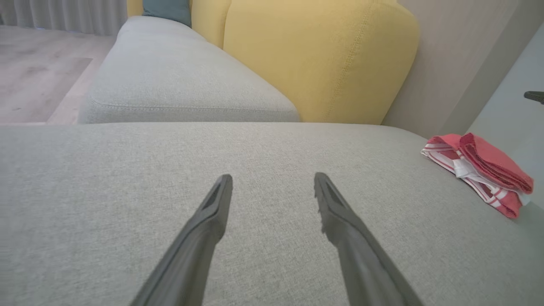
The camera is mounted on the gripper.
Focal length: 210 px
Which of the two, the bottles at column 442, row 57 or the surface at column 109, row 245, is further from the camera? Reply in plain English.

I can't find the bottles in this picture.

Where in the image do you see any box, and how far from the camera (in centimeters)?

The camera can't see the box from here.

For my depth test, please say which of the surface at column 138, row 248 and the yellow back cushion at column 318, row 59 is the farther object. Reply in plain English.

Depth comparison of the surface at column 138, row 248 and the yellow back cushion at column 318, row 59: the farther is the yellow back cushion at column 318, row 59.

i need the depth for the surface at column 419, row 215
Reply in plain English.

In this image, the depth of the surface at column 419, row 215 is roughly 24.3 centimetres.

